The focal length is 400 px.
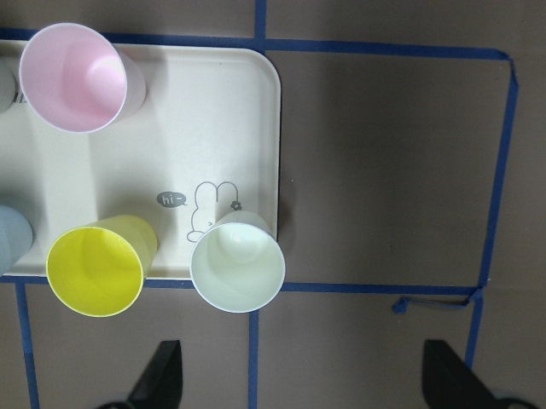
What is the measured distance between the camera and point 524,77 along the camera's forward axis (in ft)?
1.214

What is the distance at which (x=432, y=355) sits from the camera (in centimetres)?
13.6

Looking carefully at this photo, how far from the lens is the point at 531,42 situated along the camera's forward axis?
363mm

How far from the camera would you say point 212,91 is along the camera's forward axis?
36.3cm

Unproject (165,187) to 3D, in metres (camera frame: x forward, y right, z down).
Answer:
(0.384, -0.106, -0.018)

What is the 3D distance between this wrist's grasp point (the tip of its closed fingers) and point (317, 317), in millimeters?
271

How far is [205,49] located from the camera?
35.2cm

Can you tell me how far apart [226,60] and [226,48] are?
0.012 metres

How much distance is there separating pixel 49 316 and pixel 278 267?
0.855ft

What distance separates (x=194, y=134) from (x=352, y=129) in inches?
5.89

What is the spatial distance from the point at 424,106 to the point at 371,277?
17.8 centimetres

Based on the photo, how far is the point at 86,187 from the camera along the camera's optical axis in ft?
1.250

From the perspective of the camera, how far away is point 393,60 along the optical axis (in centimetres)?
36.3

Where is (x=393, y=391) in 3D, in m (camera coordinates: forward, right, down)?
(0.446, 0.134, 0.210)

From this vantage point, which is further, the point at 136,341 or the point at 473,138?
the point at 136,341

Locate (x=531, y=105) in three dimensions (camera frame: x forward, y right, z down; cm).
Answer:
(37.6, 24.4, -9.6)

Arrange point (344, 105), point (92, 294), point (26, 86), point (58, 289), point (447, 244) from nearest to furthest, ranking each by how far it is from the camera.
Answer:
1. point (26, 86)
2. point (58, 289)
3. point (92, 294)
4. point (344, 105)
5. point (447, 244)

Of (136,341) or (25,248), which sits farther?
(136,341)

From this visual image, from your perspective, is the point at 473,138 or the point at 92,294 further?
the point at 473,138

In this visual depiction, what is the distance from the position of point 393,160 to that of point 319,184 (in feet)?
0.247

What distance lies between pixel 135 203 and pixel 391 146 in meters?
0.254

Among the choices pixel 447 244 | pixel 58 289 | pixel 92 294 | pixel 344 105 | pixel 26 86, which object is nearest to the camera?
pixel 26 86

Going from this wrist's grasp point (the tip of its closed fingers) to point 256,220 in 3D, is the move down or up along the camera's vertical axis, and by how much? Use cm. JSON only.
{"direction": "up", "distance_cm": 4.5}

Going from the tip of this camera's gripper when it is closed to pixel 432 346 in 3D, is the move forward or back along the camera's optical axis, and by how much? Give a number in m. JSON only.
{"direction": "back", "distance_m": 0.022}

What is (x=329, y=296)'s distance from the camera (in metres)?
0.417

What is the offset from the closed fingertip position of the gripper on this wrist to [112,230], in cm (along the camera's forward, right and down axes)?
(15.1, -14.0, -3.8)

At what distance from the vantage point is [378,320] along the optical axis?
1.393 ft
